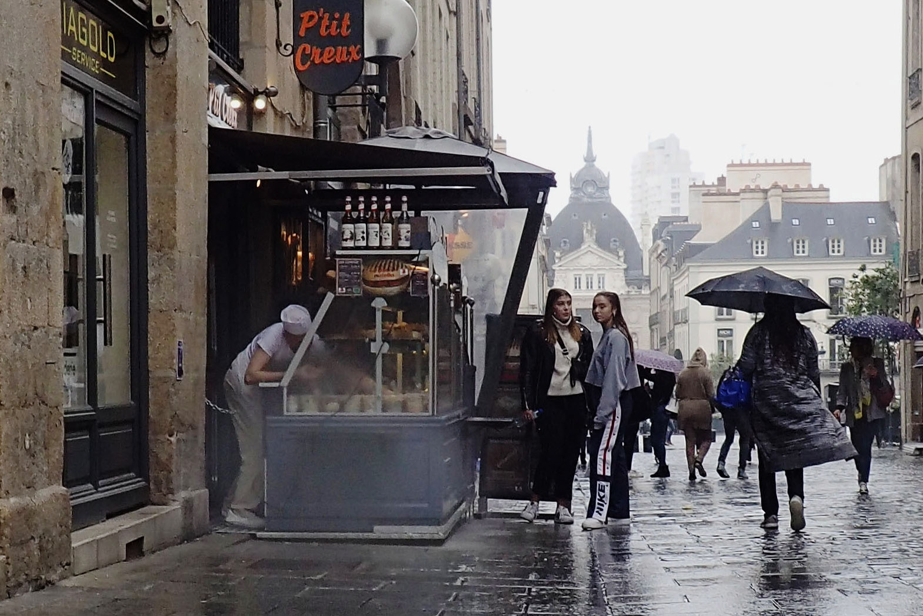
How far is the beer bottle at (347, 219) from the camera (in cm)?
938.3
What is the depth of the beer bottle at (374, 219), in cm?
929.7
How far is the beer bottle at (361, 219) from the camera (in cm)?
931.2
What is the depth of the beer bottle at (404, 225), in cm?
928.9
